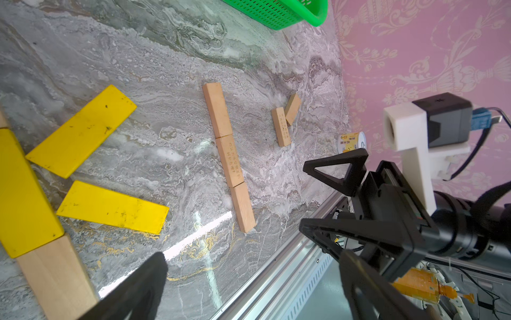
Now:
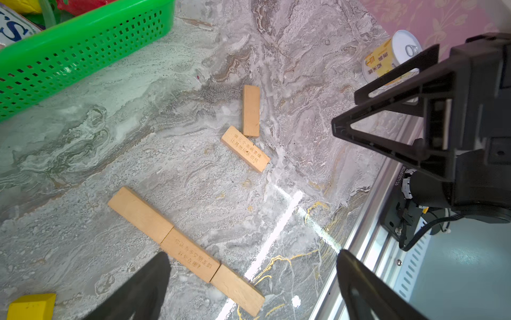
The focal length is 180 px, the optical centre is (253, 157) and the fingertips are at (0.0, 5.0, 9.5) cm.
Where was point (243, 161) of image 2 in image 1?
[275, 133]
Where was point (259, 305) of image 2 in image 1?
[251, 226]
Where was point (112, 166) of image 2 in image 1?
[213, 65]
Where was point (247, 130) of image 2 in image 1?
[287, 117]
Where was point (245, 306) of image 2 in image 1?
[244, 220]
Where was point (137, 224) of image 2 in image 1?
[215, 112]
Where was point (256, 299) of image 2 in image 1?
[252, 221]
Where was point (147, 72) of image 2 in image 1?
[256, 37]
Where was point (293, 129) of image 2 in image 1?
[302, 139]
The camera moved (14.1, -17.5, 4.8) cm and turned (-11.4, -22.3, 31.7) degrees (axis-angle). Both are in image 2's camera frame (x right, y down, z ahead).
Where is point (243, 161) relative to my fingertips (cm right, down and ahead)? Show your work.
In image 1: (275, 133)
Lens distortion: small
Corrected for the turn = (275, 133) rotated by (11.4, 22.3, -31.7) degrees = (323, 60)
Shift in y = 60 - 161 = -101 px
Pixels from centre = 60 - 157 = -97 px
Depth = (focal length × move down - pixels from centre × move ahead) / shift = (180 × (-17.5) - (-97) × 4.8) / (-101) = (-3150 - (-465.6)) / (-101) = -2684.4 / (-101) = 26.6 cm
Right of the camera = (x - centre x) × depth / focal length = (243 - 253) × 26.6 / 180 = -1.5 cm
Down from the camera = (y - centre y) × depth / focal length = (161 - 157) × 26.6 / 180 = 0.6 cm
Offset = (right, down, depth) - fingertips = (-1.5, 0.6, 26.6) - (0.0, 5.0, 9.5) = (-1.5, -4.4, 17.1) cm
Between the fingers? no
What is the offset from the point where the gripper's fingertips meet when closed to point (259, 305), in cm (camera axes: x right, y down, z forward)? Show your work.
In image 1: (251, 226)
Lens distortion: small
Corrected for the turn = (251, 226) rotated by (11.4, 22.3, -31.7) degrees = (349, 164)
Shift in y = 164 - 305 = -141 px
Pixels from centre = 164 - 157 = 7 px
Depth = (focal length × move down - pixels from centre × move ahead) / shift = (180 × (-17.5) - 7 × 4.8) / (-141) = (-3150 - 33.6) / (-141) = -3183.6 / (-141) = 22.6 cm
Right of the camera ≈ 0.8 cm
Down from the camera ≈ 17.5 cm
Offset = (right, down, depth) - fingertips = (0.8, 17.5, 22.6) - (0.0, 5.0, 9.5) = (0.8, 12.5, 13.1) cm
Between the fingers? no
